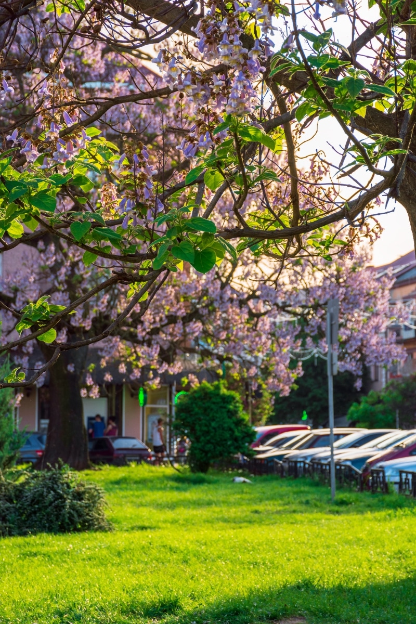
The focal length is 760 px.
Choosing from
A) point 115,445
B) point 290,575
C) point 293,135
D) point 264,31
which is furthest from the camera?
point 115,445

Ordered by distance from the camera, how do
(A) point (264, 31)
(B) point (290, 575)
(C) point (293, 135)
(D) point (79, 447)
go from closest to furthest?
(A) point (264, 31) < (C) point (293, 135) < (B) point (290, 575) < (D) point (79, 447)

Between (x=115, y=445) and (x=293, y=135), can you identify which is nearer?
(x=293, y=135)

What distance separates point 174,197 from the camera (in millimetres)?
4754

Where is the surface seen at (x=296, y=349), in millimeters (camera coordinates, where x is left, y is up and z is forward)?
(-2496, -1068, 21562)

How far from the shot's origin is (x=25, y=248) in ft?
92.8

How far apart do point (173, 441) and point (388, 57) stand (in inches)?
740

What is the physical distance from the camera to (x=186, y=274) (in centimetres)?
1817

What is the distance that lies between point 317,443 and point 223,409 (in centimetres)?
409

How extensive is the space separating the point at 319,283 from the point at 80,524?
10.8 meters

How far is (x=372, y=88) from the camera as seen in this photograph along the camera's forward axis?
10.5 ft

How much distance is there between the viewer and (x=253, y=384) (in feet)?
75.8

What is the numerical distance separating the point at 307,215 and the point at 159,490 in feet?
35.3

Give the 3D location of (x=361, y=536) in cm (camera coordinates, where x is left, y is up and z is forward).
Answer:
(-173, -253, 857)

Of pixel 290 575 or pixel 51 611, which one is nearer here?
pixel 51 611

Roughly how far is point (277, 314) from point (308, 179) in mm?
13352

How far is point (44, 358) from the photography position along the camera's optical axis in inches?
803

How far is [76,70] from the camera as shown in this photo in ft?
56.2

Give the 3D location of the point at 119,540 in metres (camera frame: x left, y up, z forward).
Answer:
(0.99, -2.56, 8.52)

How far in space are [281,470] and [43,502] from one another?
9.67 m

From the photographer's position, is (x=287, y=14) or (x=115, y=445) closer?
(x=287, y=14)

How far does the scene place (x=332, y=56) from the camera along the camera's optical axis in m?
3.21

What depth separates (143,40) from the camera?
4.80 metres
